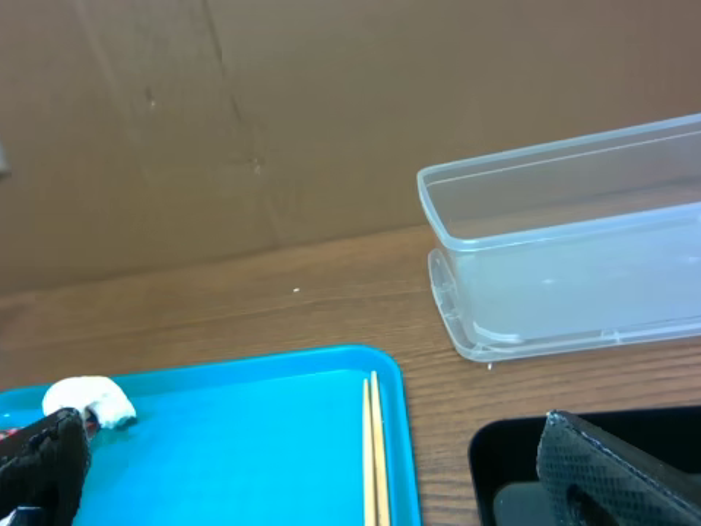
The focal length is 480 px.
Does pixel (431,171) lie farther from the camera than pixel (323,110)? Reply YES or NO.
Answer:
NO
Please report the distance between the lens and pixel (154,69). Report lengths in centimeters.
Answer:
About 54.2 cm from the camera.
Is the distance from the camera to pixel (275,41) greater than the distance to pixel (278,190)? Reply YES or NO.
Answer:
NO
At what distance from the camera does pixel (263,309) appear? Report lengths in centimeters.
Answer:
Depth: 51.8 cm.
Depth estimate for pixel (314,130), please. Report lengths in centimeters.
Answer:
It's 57.6 cm away.
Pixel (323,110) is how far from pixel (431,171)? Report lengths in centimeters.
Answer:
Roughly 17.3 cm.
